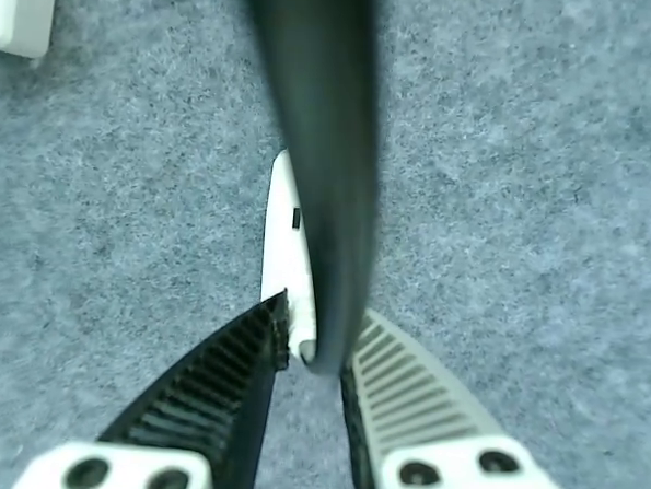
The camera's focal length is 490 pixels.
Camera-to-spot at column 432, row 123 range? In cm, please. Return JSON.
=> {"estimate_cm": 14.1}
camera to the spot at column 44, row 8 distance pls
In cm, please. Return JSON.
=> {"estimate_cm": 13.2}
Which is closest to the camera between the spot at column 58, row 335 and the spot at column 14, row 70? Return JSON.
=> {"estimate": "spot at column 14, row 70"}
